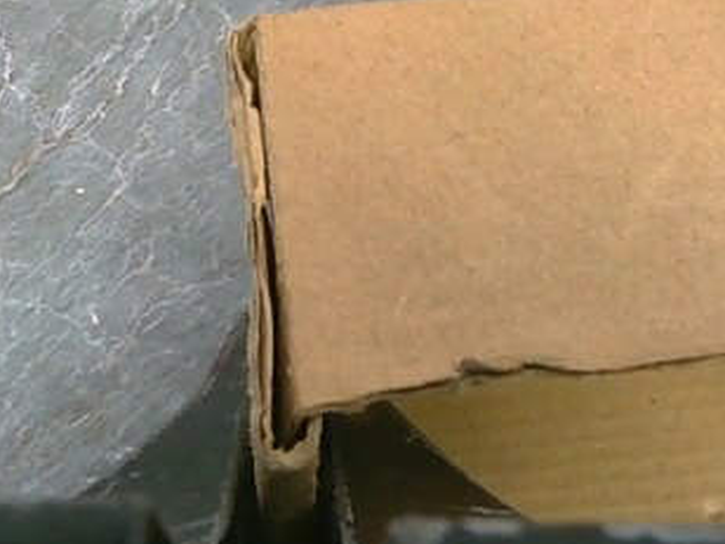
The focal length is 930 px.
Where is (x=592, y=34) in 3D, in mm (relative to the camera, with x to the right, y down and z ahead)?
(25, -26, 100)

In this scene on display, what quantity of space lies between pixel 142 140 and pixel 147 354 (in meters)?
0.048

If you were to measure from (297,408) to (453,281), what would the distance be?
0.061ft

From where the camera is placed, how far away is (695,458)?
0.546 feet

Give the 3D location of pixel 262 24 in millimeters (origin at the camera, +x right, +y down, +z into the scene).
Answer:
(-11, -27, 99)

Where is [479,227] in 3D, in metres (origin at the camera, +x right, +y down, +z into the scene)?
(0.011, -0.004, 0.088)

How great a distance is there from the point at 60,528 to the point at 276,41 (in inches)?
2.88

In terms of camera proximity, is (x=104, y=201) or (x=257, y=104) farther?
(x=104, y=201)

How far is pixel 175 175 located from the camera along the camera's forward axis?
0.192 metres

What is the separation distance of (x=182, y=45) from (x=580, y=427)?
11.8 centimetres

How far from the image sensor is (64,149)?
193 mm

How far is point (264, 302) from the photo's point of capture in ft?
0.286

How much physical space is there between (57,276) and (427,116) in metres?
0.112

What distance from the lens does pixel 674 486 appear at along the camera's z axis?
0.165 meters

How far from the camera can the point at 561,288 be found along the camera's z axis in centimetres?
8.5

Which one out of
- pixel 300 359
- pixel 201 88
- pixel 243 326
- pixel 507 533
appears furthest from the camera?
pixel 201 88

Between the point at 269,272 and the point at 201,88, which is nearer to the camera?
the point at 269,272

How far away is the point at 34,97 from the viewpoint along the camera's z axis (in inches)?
7.81

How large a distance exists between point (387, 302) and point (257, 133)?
0.023 m

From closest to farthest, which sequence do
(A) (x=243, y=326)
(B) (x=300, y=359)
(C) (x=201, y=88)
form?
1. (B) (x=300, y=359)
2. (A) (x=243, y=326)
3. (C) (x=201, y=88)

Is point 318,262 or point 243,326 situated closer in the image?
point 318,262

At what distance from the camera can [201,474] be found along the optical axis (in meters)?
0.086

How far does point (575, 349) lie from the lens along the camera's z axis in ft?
0.270
